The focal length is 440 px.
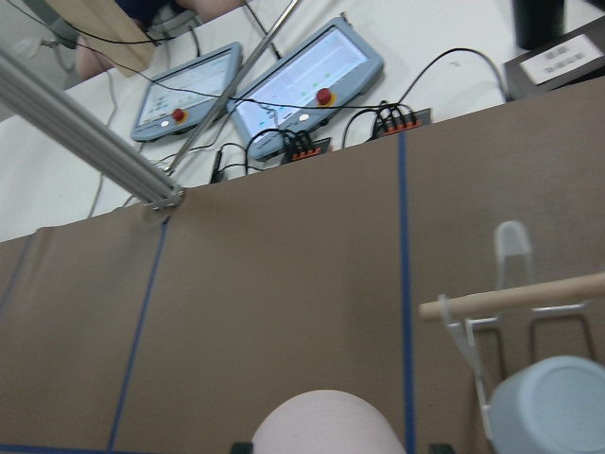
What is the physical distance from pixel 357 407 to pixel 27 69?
1.859ft

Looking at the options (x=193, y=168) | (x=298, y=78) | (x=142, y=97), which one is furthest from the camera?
(x=142, y=97)

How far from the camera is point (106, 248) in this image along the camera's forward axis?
2.552ft

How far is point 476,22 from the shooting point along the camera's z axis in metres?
0.762

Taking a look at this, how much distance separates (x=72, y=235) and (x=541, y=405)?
0.845 metres

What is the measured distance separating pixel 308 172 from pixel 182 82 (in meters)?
0.612

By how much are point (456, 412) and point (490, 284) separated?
0.425ft

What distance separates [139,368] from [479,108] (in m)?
0.632

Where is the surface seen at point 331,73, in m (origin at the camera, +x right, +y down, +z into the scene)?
(0.053, -0.291, 0.834)

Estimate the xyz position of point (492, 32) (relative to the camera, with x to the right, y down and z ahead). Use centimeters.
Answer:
(31.7, -32.5, 73.4)

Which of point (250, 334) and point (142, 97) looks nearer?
point (250, 334)

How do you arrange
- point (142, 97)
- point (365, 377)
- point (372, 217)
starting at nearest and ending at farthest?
point (365, 377) → point (372, 217) → point (142, 97)

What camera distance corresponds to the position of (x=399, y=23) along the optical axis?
0.855 m

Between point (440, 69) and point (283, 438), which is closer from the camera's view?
point (283, 438)

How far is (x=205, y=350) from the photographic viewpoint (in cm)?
57.0

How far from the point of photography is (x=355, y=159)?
1.983ft

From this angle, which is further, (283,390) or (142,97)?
(142,97)

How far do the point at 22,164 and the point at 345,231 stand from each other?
4.156ft

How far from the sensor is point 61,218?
3.633 ft

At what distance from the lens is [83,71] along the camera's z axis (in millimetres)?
1525

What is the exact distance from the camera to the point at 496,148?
1.682 ft

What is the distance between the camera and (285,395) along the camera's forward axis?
488 millimetres

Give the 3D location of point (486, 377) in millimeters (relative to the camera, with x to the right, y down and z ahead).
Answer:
(169, 141, 403)
